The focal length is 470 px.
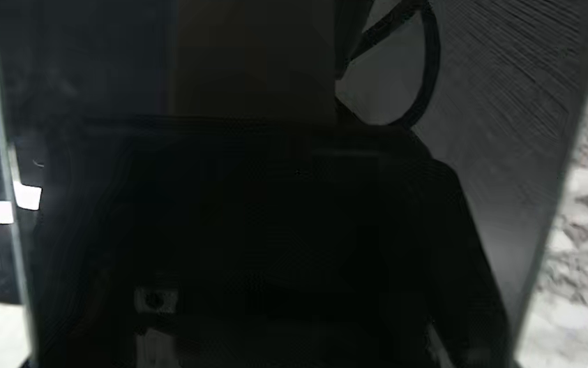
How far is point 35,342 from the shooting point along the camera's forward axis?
76mm

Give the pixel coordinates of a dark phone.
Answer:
(292,124)

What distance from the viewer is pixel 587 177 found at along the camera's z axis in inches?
7.32

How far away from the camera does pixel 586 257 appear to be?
7.91 inches

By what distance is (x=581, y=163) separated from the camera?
0.183 m
